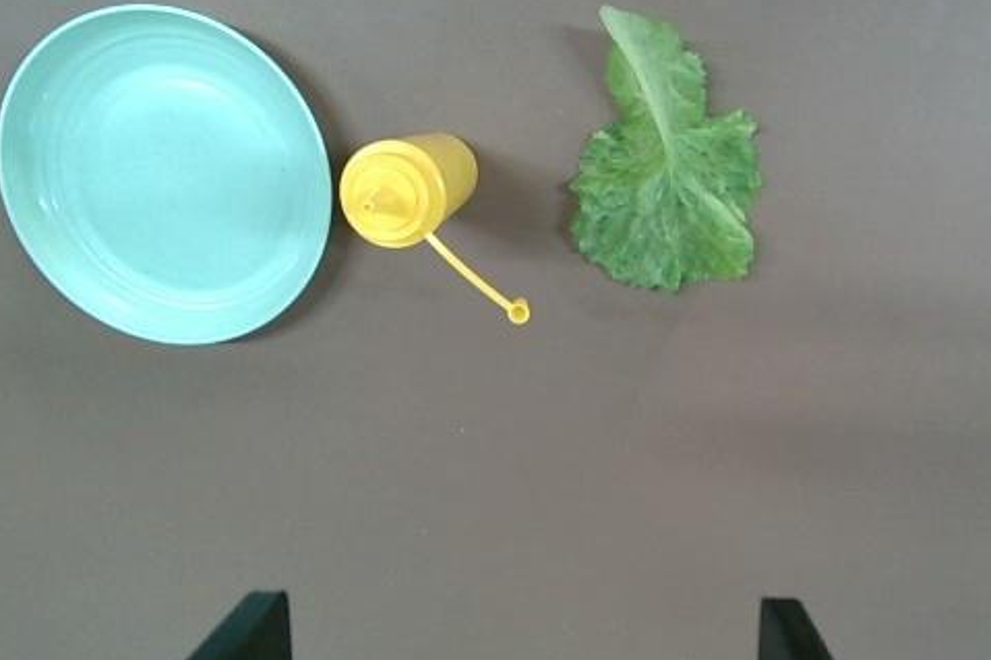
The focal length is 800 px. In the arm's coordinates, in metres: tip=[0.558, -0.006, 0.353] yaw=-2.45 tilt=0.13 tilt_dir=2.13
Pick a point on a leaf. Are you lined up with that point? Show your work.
Leaf: at (669, 181)
Where the gripper would land: (571, 280)
Offset right in the image ≈ 0.059 m
Offset up in the image ≈ 0.064 m
Image right, in the arm's axes = (cos(yaw), sin(yaw)) = (cos(-2.45), sin(-2.45)) = (-0.770, -0.638)
Image up, in the arm's axes = (-sin(yaw), cos(yaw)) = (0.638, -0.770)
Move = offset right · image right + offset up · image up = 0.059 · (-0.770, -0.638) + 0.064 · (0.638, -0.770) = (-0.005, -0.087) m
Target = tip + move = (0.558, -0.006) + (-0.005, -0.087) = (0.553, -0.093) m
Distance to move = √((-0.005)² + (-0.087)²) = 0.087 m
Lined up (within 0.02 m)? 0.087 ≥ 0.02, so no
